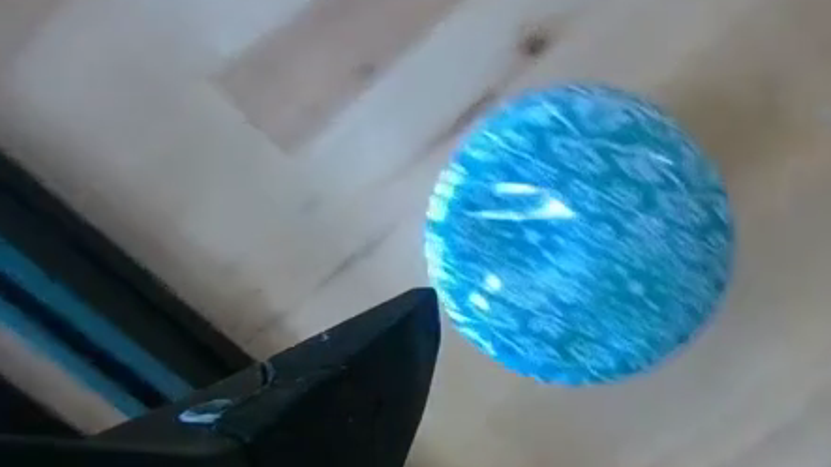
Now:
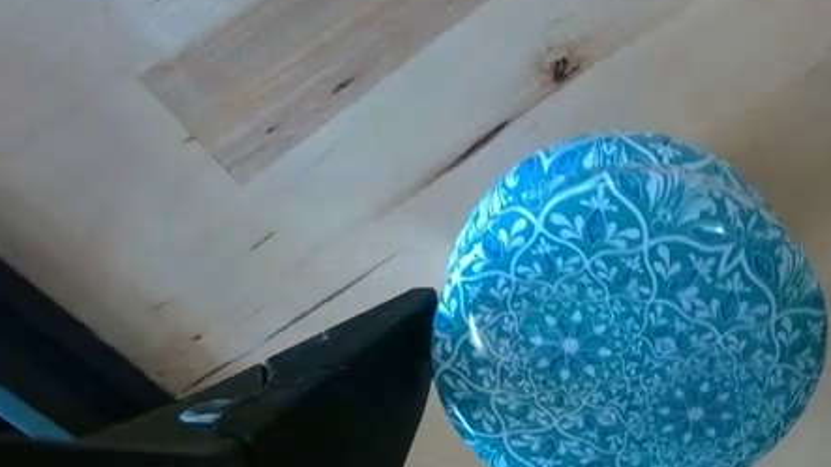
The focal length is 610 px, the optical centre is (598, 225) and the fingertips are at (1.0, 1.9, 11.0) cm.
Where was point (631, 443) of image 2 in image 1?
[589, 318]
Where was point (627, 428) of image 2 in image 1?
[586, 305]
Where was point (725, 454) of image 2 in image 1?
[666, 325]
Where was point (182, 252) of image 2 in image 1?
[245, 216]
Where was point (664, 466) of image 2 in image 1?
[619, 338]
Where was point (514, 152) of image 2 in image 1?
[493, 112]
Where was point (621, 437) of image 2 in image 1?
[582, 313]
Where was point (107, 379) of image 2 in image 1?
[189, 331]
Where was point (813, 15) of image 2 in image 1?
out of view
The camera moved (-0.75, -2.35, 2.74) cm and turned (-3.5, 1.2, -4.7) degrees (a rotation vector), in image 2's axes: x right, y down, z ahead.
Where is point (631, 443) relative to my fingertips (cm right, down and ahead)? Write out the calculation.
Same point in image 1: (589, 318)
Lens distortion: small
Corrected for the turn = (589, 318) rotated by (3.5, -1.2, 4.7) degrees = (570, 279)
Disparity in y = 279 - 443 = -164 px
Pixels from centre = 279 - 225 = 54 px
Depth = (focal length * move down - pixels from centre * move ahead) / disparity = (610 * (-2.35) - 54 * 2.74) / (-164) = (-1433.5 - 147.96) / (-164) = -1581.46 / (-164) = 9.6 cm
Right of the camera = (x - centre x) * depth / focal length = (631 - 598) * 9.6 / 610 = 0.5 cm
Down from the camera = (y - centre y) * depth / focal length = (443 - 225) * 9.6 / 610 = 3.4 cm
Offset = (right, down, depth) - fingertips = (0.5, 3.4, 9.6) - (1.0, 1.9, 11.0) = (-0.5, 1.5, -1.4) cm
Between the fingers? maybe
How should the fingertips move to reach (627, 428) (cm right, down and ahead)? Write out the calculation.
Same point in image 1: (586, 305)
Lens distortion: small
Corrected for the turn = (586, 305) rotated by (3.5, -1.2, 4.7) degrees = (568, 266)
Disparity in y = 266 - 428 = -162 px
Pixels from centre = 266 - 225 = 41 px
Depth = (focal length * move down - pixels from centre * move ahead) / disparity = (610 * (-2.35) - 41 * 2.74) / (-162) = (-1433.5 - 112.34) / (-162) = -1545.84 / (-162) = 9.5 cm
Right of the camera = (x - centre x) * depth / focal length = (627 - 598) * 9.5 / 610 = 0.5 cm
Down from the camera = (y - centre y) * depth / focal length = (428 - 225) * 9.5 / 610 = 3.2 cm
Offset = (right, down, depth) - fingertips = (0.5, 3.2, 9.5) - (1.0, 1.9, 11.0) = (-0.5, 1.3, -1.5) cm
Between the fingers? yes
